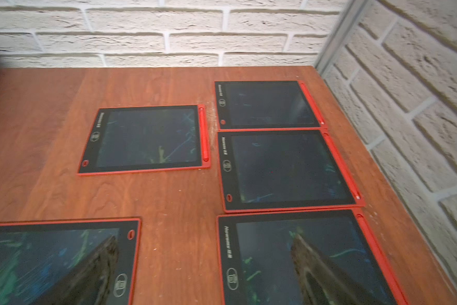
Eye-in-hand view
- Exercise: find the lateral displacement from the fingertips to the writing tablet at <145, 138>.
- 11.4 centimetres to the left.
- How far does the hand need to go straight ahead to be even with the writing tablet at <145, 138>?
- Approx. 23.0 centimetres.
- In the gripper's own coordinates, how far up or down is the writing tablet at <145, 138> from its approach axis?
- 4.4 centimetres down.
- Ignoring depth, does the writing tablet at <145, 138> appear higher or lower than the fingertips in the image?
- Higher.
